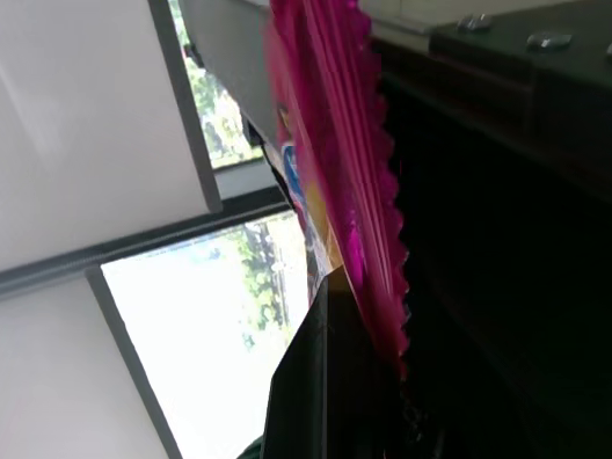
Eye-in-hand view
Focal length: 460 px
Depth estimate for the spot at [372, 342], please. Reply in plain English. Roughly 0.069 m from the viewpoint.
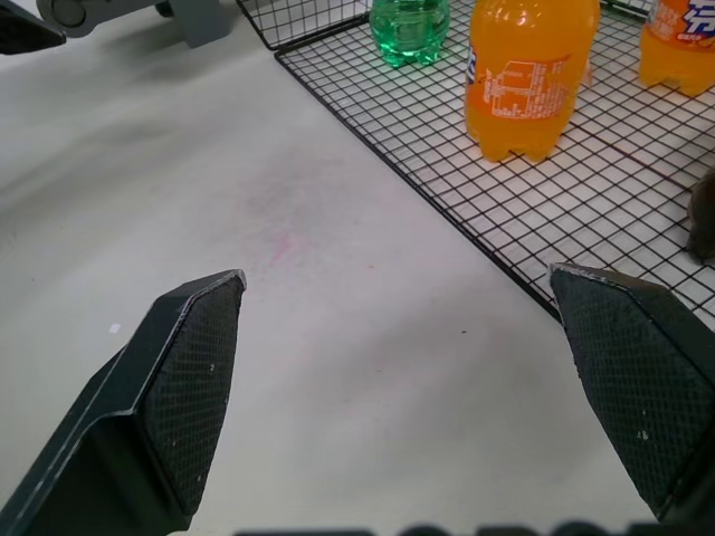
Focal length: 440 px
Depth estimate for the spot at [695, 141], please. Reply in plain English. Roughly 0.258 m from the viewpoint.
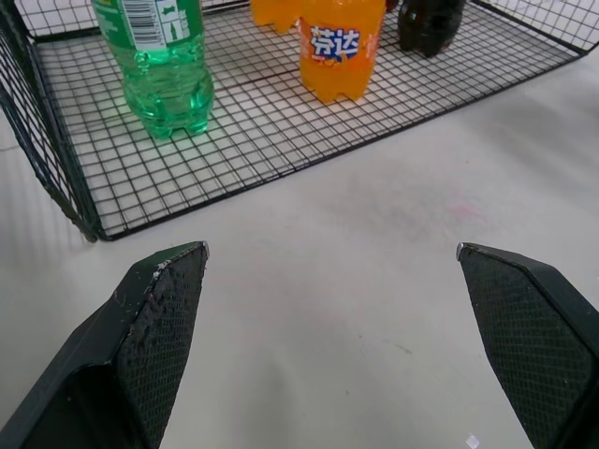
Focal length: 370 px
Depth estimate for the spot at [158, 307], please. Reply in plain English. Roughly 0.071 m from the viewpoint.
